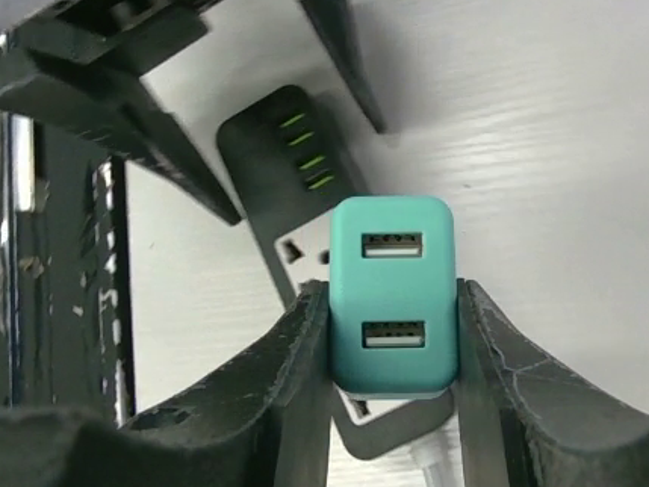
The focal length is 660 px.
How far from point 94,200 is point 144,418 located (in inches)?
11.47

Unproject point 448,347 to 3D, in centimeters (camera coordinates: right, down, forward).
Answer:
(2.4, 2.0, 12.5)

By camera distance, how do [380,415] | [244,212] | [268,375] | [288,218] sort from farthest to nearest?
[244,212] > [288,218] > [380,415] > [268,375]

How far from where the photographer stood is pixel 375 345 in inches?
5.00

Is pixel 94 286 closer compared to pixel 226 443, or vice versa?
pixel 226 443

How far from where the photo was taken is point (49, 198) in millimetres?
360

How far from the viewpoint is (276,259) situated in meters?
0.280

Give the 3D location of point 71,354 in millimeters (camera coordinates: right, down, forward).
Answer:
(-124, 55, 344)

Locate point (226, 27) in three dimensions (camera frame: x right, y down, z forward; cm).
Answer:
(-4.9, -11.0, 33.7)

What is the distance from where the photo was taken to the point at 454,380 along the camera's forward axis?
12.7 cm

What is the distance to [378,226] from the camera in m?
0.130

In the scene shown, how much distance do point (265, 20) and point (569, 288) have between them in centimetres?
19.7

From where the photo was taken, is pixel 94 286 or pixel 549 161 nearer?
pixel 549 161

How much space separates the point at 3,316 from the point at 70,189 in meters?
0.073

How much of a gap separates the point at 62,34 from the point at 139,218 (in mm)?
118

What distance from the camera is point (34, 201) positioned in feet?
1.190

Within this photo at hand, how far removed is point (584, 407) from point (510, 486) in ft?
0.052

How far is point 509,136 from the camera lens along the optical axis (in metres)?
0.281

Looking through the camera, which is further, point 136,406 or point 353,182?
point 136,406

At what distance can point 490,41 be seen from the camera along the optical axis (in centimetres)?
28.8

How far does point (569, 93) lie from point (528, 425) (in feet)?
0.782

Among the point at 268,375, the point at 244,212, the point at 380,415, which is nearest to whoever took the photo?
the point at 268,375

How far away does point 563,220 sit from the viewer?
0.269m
